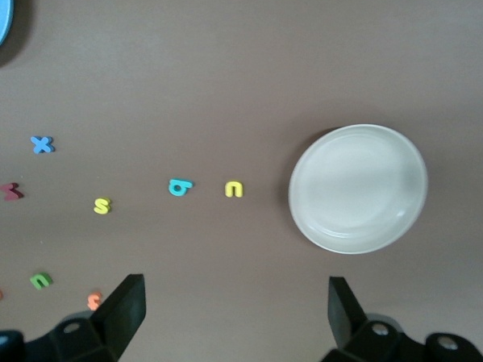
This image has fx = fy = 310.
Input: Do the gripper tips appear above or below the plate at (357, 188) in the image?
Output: below
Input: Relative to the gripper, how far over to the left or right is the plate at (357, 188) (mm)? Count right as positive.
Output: 160
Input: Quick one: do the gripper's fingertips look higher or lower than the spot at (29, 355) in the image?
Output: higher
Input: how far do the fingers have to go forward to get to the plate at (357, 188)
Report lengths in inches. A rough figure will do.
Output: 12
